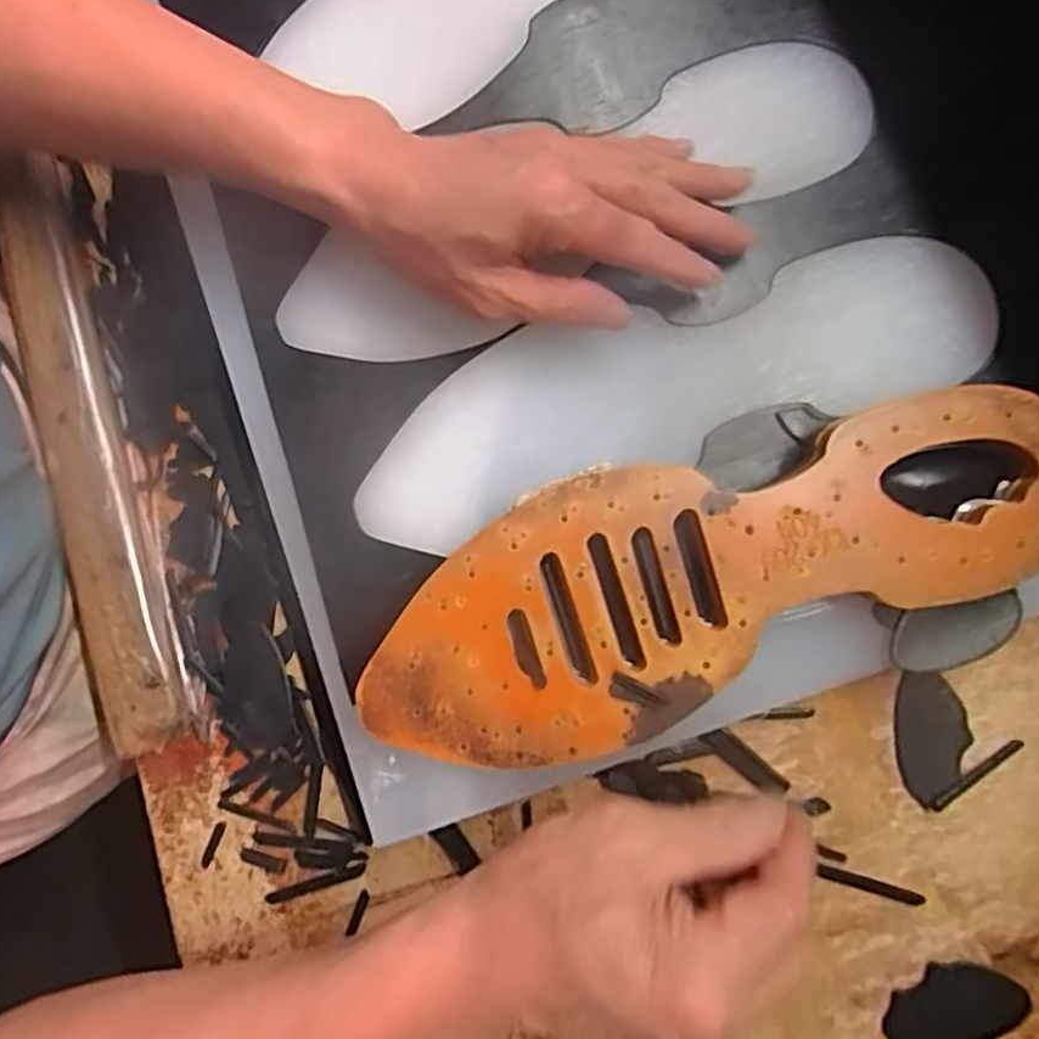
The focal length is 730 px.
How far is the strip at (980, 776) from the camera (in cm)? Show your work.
Endpoints: (930, 810), (1020, 740)
True size ≈ 5.0 cm
Size in pixels = √((1020 − 930)² + (810 − 740)²) = 114 px
Depth = focal length × true size ÷ size in pixels = 730 × 5.0 ÷ 114 = 32.0 cm
